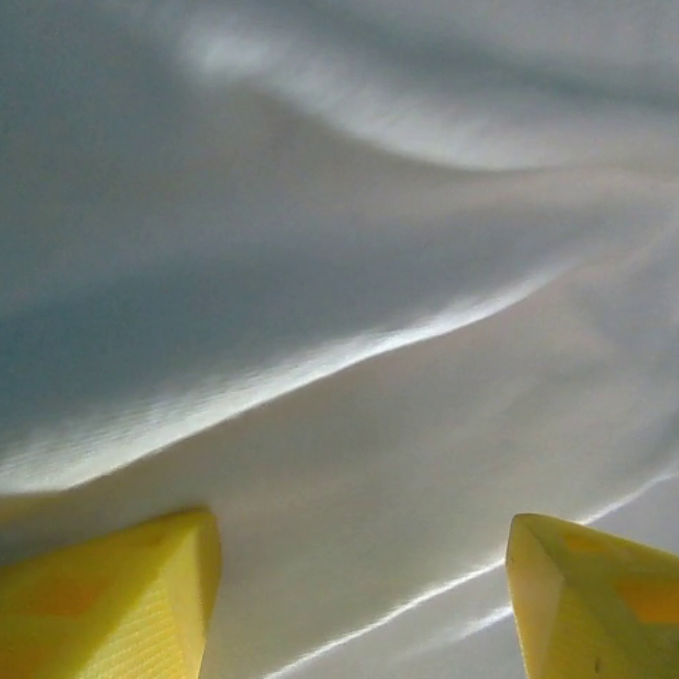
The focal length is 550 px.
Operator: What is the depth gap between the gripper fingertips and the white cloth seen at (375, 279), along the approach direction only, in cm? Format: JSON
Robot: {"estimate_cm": 2.8}
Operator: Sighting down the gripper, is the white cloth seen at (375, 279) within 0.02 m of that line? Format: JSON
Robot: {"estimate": false}
